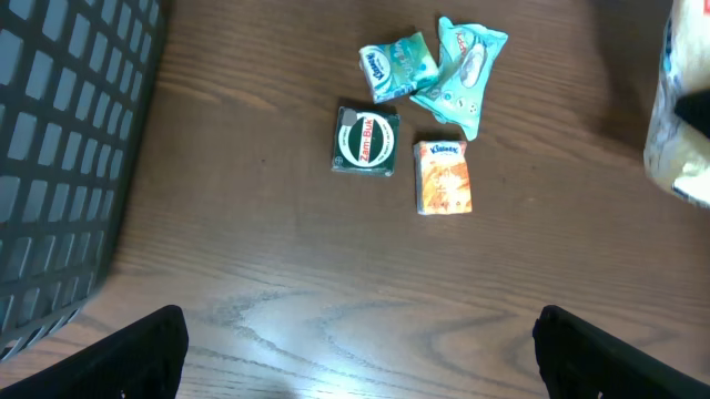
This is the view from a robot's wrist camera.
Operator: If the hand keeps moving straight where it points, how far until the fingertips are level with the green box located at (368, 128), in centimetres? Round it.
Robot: Approx. 29 cm.
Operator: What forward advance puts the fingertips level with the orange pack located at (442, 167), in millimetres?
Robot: The orange pack located at (442, 167) is 264 mm ahead.
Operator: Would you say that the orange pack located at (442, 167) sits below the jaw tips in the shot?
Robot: No.
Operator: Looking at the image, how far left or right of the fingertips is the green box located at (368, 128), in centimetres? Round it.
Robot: Approximately 1 cm right.
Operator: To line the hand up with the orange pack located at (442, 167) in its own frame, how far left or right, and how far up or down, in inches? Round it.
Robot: To center the orange pack located at (442, 167) on the tool axis, the gripper moves 3 in right and 2 in down.
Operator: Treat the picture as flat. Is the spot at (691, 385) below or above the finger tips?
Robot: The spot at (691, 385) appears below the finger tips in the picture.
